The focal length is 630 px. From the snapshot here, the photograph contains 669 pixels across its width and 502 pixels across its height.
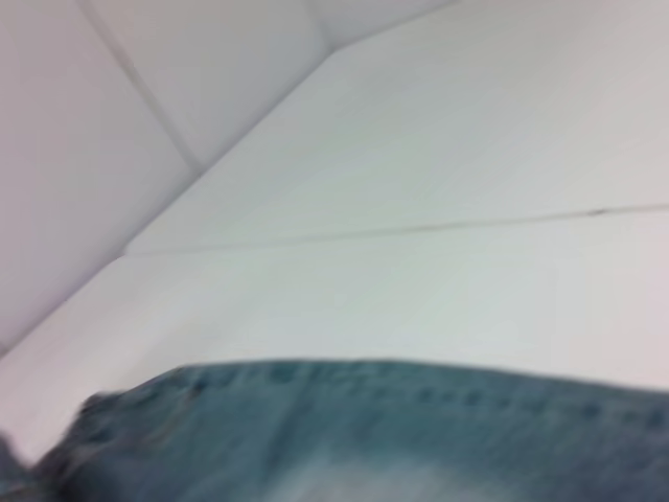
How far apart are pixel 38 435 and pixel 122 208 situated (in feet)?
1.33

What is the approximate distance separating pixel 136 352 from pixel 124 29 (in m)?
0.50

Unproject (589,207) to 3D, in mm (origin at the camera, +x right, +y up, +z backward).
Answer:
(167, 30, -431)

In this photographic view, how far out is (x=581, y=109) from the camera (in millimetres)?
551

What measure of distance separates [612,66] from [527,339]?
1.143ft

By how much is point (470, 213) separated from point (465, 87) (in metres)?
0.29

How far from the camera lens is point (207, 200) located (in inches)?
36.23

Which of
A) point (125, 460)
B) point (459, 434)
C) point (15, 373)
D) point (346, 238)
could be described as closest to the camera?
point (459, 434)

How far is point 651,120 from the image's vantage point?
480mm

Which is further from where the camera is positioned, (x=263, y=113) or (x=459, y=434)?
(x=263, y=113)

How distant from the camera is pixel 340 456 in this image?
348mm

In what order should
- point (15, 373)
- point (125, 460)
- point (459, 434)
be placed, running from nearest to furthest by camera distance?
point (459, 434), point (125, 460), point (15, 373)

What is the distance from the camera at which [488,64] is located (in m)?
0.77

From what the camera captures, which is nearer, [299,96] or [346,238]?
[346,238]

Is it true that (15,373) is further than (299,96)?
No

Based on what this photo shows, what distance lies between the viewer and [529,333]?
1.186 ft

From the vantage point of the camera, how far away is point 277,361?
1.516 ft

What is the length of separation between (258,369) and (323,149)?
43.1cm

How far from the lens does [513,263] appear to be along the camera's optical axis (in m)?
0.42

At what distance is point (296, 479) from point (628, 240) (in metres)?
0.24

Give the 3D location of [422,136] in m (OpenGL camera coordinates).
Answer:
(0.089, 0.126, -0.691)

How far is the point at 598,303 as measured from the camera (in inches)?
13.92

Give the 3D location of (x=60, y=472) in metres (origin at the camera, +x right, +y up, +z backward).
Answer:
(-0.209, -0.163, -0.475)
